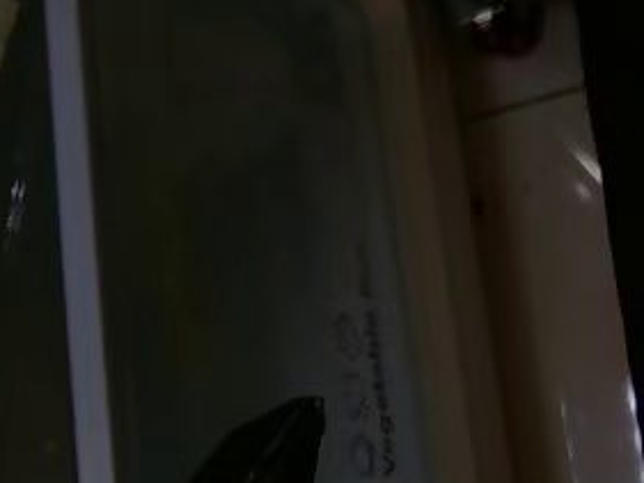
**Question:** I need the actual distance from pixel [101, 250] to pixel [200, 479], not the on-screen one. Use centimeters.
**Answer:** 20.2 centimeters.

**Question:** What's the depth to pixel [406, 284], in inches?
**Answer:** 19.2 inches.

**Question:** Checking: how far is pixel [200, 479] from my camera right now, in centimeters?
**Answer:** 9.2 centimeters.

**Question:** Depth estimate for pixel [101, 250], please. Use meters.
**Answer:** 0.287 meters.

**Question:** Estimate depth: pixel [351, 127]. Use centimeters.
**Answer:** 48.8 centimeters.

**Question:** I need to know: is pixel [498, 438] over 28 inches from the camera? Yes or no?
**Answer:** No.

